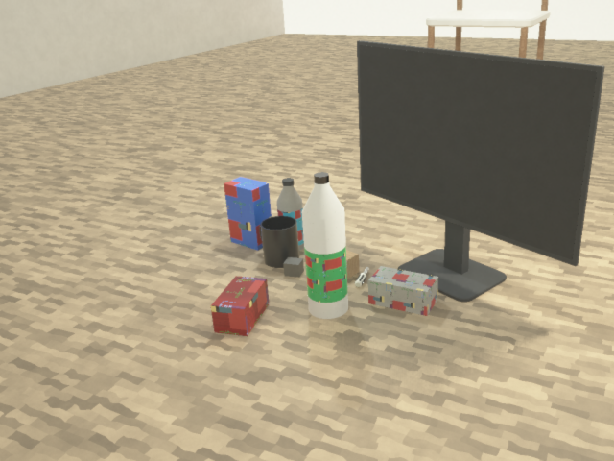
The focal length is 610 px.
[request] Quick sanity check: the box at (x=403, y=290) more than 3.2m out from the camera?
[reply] No.
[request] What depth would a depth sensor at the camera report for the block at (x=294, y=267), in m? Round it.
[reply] 1.5m.
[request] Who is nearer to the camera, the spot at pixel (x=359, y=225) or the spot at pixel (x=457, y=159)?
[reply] The spot at pixel (x=457, y=159).
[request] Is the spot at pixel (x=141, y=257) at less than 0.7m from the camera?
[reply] No.
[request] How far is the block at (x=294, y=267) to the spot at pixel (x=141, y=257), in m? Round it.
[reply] 0.4m.
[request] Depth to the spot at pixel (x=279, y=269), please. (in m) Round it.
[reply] 1.5m.
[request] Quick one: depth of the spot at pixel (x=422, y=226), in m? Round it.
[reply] 1.7m.
